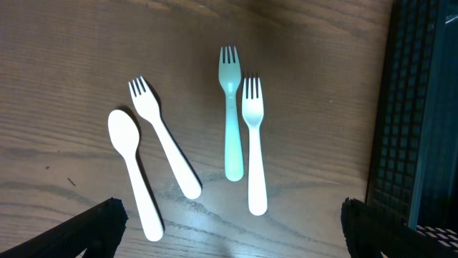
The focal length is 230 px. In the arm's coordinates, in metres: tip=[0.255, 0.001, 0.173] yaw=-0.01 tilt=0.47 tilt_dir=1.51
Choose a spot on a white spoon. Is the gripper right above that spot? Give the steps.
White spoon: pixel (123, 129)
Where the gripper would land: (226, 160)
Error right in the image: about -0.121 m
Error up in the image: about 0.037 m
Image right, in the arm's axes = (cos(yaw), sin(yaw)) = (cos(-0.01), sin(-0.01)) = (1.000, -0.010)
Image up, in the arm's axes = (-sin(yaw), cos(yaw)) = (0.010, 1.000)
Move = error right * image right + error up * image up = -0.121 * (1.000, -0.010) + 0.037 * (0.010, 1.000) = (-0.121, 0.038) m
Goal = tip + move = (0.255, 0.001) + (-0.121, 0.038) = (0.134, 0.039) m
Length of the move = sqrt((-0.121)^2 + 0.038^2) = 0.127 m
Lined up (within 0.02 m)? 0.127 >= 0.02, so no
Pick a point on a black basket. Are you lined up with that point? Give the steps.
Black basket: pixel (412, 185)
Where the gripper would land: (226, 160)
Error right in the image: about 0.167 m
Error up in the image: about -0.013 m
Image right, in the arm's axes = (cos(yaw), sin(yaw)) = (cos(-0.01), sin(-0.01)) = (1.000, -0.010)
Image up, in the arm's axes = (-sin(yaw), cos(yaw)) = (0.010, 1.000)
Move = error right * image right + error up * image up = 0.167 * (1.000, -0.010) + (-0.013) * (0.010, 1.000) = (0.167, -0.015) m
Goal = tip + move = (0.255, 0.001) + (0.167, -0.015) = (0.422, -0.014) m
Length of the move = sqrt(0.167^2 + (-0.015)^2) = 0.168 m
Lined up (within 0.02 m)? 0.168 >= 0.02, so no
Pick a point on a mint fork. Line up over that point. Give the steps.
Mint fork: pixel (230, 76)
Where the gripper would land: (226, 160)
Error right in the image: about 0.004 m
Error up in the image: about 0.099 m
Image right, in the arm's axes = (cos(yaw), sin(yaw)) = (cos(-0.01), sin(-0.01)) = (1.000, -0.010)
Image up, in the arm's axes = (-sin(yaw), cos(yaw)) = (0.010, 1.000)
Move = error right * image right + error up * image up = 0.004 * (1.000, -0.010) + 0.099 * (0.010, 1.000) = (0.005, 0.099) m
Goal = tip + move = (0.255, 0.001) + (0.005, 0.099) = (0.260, 0.100) m
Length of the move = sqrt(0.005^2 + 0.099^2) = 0.099 m
Already lined up (within 0.02 m)? 0.099 >= 0.02, so no
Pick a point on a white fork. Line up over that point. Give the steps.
White fork: pixel (145, 102)
Where the gripper would land: (226, 160)
Error right in the image: about -0.095 m
Error up in the image: about 0.068 m
Image right, in the arm's axes = (cos(yaw), sin(yaw)) = (cos(-0.01), sin(-0.01)) = (1.000, -0.010)
Image up, in the arm's axes = (-sin(yaw), cos(yaw)) = (0.010, 1.000)
Move = error right * image right + error up * image up = -0.095 * (1.000, -0.010) + 0.068 * (0.010, 1.000) = (-0.094, 0.069) m
Goal = tip + move = (0.255, 0.001) + (-0.094, 0.069) = (0.161, 0.070) m
Length of the move = sqrt((-0.094)^2 + 0.069^2) = 0.117 m
Already lined up (within 0.02 m)? 0.117 >= 0.02, so no
